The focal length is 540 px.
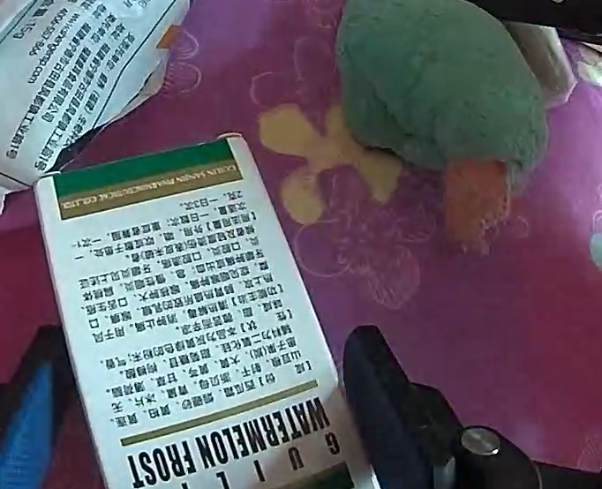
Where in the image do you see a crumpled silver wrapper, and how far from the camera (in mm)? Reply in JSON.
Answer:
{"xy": [47, 51], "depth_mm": 118}

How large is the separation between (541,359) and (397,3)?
0.11m

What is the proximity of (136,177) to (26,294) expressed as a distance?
0.141 ft

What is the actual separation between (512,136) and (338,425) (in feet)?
0.26

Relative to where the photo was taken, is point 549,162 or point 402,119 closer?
point 402,119

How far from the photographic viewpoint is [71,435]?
0.11 metres

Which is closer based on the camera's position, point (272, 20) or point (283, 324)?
point (283, 324)

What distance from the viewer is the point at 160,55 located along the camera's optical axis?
0.451 ft

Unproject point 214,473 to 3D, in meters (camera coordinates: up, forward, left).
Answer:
(-0.042, 0.092, 0.014)

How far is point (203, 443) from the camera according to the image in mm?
93

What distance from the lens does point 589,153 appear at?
0.20 metres

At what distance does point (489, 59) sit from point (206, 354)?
98 millimetres

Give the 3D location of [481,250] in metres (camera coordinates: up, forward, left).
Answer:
(-0.003, 0.165, -0.057)

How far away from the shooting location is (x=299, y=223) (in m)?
0.15

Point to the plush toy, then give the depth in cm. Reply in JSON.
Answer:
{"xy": [433, 68], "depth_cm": 13.1}

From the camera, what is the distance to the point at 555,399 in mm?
152

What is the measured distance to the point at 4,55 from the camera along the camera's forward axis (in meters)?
0.12

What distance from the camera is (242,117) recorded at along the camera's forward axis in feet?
0.52

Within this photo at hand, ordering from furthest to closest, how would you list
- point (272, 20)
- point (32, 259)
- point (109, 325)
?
point (272, 20), point (32, 259), point (109, 325)
